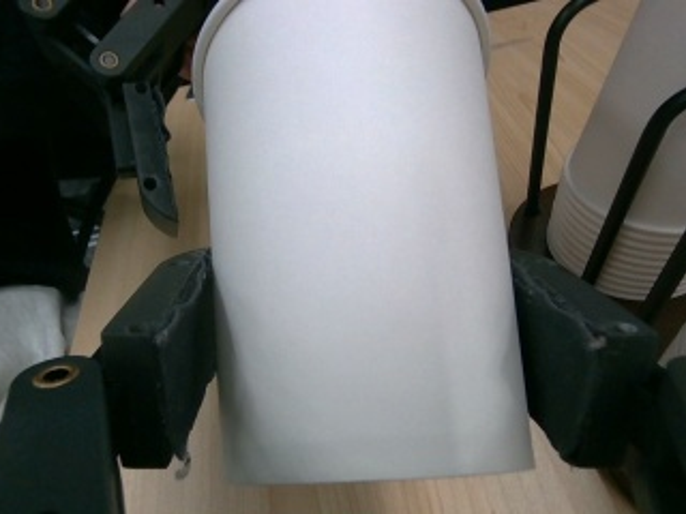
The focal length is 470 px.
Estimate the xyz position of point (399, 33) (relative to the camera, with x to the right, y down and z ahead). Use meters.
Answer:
(0.010, -0.040, 0.083)

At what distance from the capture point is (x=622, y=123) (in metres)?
0.188

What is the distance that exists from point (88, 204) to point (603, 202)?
0.355 m

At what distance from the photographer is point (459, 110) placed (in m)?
0.086

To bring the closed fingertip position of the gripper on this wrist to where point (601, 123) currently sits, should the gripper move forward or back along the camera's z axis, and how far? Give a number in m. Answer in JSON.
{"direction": "forward", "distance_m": 0.086}

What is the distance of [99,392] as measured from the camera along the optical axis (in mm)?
60

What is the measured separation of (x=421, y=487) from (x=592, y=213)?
0.142 metres

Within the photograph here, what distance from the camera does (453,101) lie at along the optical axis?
8.6 centimetres

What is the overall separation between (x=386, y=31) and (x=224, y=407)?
0.243 ft

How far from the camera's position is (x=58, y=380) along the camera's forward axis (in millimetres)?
65

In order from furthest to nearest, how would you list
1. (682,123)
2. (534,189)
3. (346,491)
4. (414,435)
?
(534,189) > (346,491) > (682,123) > (414,435)

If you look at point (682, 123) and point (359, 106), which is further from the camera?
point (682, 123)

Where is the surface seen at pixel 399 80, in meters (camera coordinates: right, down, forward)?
(0.010, -0.031, 0.082)

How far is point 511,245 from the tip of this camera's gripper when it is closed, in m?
0.180

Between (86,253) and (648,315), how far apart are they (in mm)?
348

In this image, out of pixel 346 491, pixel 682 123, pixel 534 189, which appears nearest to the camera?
pixel 682 123

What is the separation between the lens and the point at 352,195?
0.078 meters

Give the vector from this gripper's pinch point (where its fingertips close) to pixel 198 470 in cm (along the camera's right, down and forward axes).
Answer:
(-7.0, 9.1, 10.0)

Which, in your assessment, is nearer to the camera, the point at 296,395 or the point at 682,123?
the point at 296,395

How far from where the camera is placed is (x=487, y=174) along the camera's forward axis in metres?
0.089

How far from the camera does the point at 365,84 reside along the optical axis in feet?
0.264

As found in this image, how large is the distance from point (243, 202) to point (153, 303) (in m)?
0.023

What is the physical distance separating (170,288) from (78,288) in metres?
0.295

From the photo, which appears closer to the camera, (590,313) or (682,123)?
(590,313)

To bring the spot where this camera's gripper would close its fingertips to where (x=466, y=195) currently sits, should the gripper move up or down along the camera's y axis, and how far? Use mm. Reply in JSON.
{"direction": "up", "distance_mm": 19}

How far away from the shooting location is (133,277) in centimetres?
30.0

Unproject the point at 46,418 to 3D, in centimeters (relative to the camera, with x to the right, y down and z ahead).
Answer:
(-3.7, 2.0, 5.5)
